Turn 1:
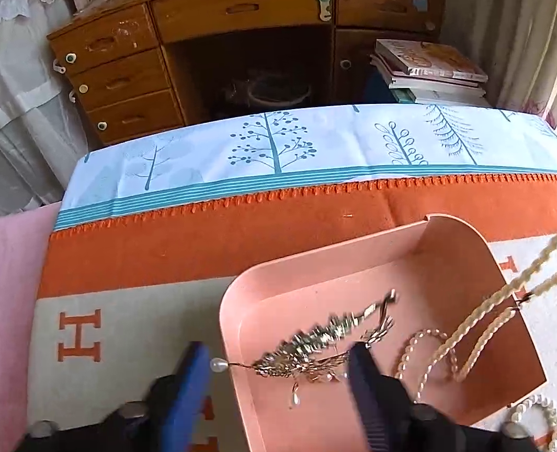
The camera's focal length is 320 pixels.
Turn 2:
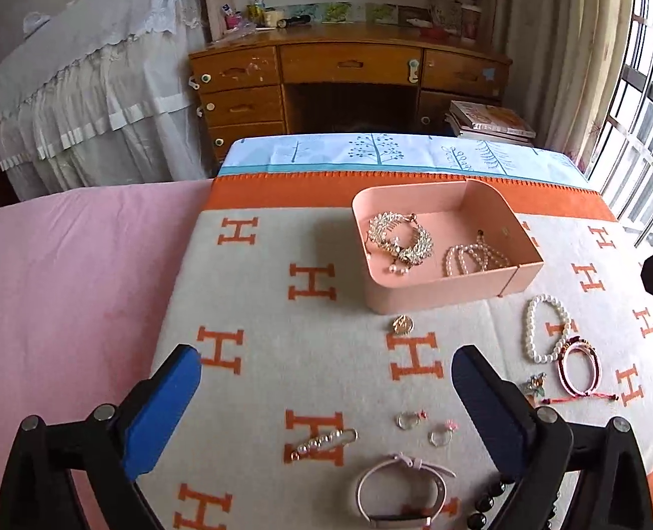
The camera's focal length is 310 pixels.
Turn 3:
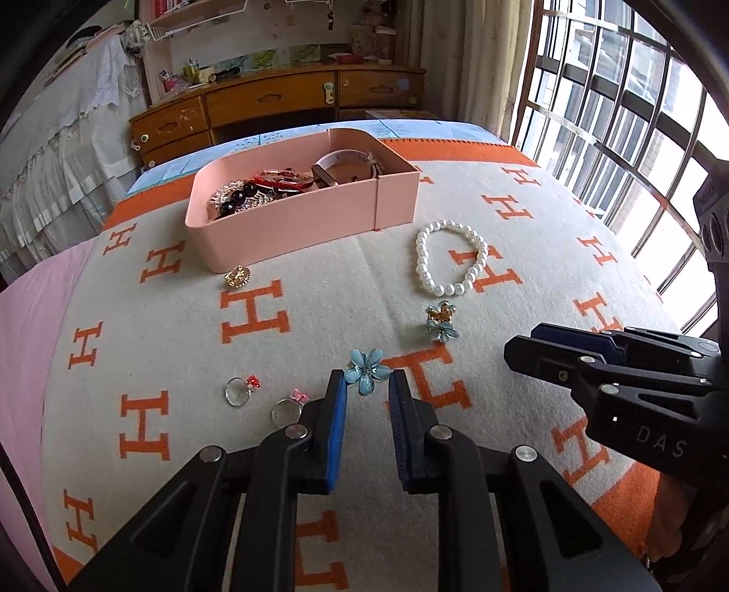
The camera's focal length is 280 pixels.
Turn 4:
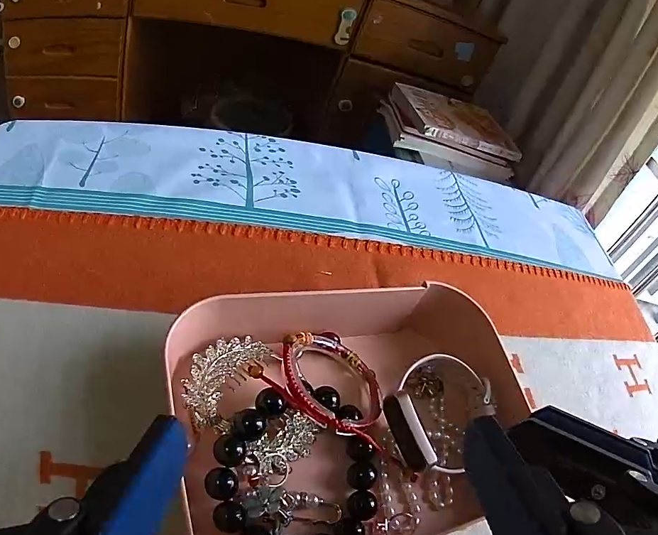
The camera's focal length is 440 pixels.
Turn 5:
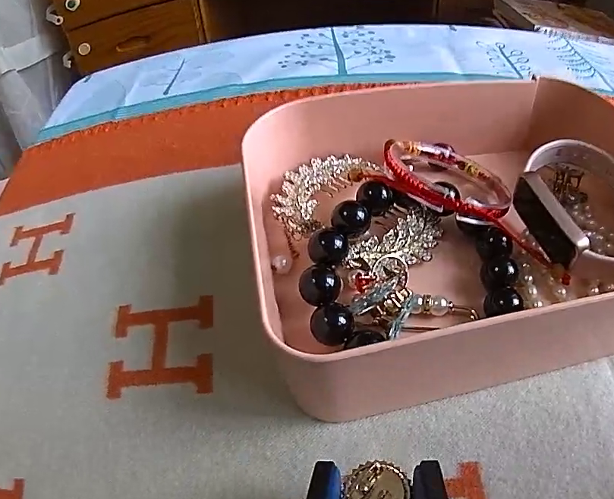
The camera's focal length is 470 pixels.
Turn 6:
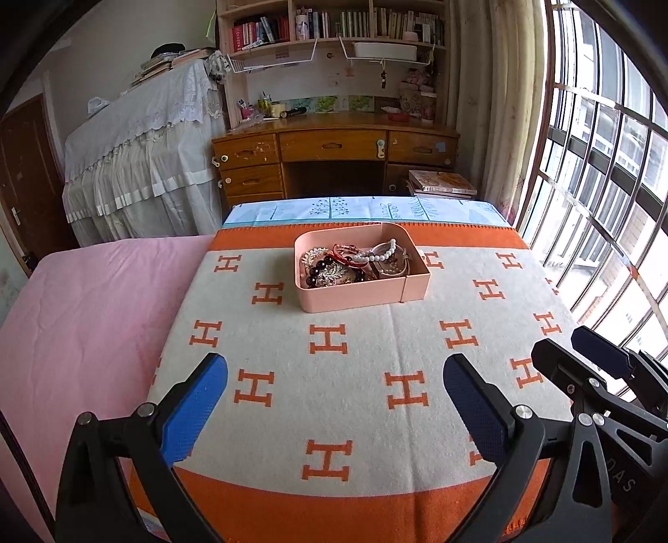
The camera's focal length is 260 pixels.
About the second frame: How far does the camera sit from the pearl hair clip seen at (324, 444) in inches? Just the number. 8.1
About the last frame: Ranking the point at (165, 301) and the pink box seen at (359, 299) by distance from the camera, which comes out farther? point at (165, 301)
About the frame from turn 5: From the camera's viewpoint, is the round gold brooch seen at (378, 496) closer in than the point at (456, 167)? yep
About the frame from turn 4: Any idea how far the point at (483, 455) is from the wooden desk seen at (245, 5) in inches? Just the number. 37.0
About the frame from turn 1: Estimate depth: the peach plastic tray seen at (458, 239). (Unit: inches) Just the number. 7.7
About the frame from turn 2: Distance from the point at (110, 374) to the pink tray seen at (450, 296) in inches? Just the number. 18.5
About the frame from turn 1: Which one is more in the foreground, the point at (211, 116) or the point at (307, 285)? point at (307, 285)
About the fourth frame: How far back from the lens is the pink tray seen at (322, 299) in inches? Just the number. 8.6
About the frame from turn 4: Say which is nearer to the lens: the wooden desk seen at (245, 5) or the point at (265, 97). wooden desk seen at (245, 5)
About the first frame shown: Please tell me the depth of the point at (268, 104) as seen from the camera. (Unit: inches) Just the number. 42.3
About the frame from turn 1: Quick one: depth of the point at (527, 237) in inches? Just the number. 9.2
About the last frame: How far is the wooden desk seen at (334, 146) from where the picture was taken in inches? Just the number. 40.7
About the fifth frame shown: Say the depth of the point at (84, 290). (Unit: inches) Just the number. 8.0
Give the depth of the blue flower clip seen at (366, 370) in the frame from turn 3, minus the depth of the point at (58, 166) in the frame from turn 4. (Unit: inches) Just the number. -5.7
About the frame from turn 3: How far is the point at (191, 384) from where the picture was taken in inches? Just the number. 5.5
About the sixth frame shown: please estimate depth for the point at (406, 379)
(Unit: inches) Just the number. 10.5
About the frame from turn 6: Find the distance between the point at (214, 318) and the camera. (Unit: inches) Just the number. 13.5
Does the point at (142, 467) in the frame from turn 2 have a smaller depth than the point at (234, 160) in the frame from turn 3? yep
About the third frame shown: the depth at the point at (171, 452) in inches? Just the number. 4.5
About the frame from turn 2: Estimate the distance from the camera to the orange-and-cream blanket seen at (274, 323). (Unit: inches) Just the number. 10.8
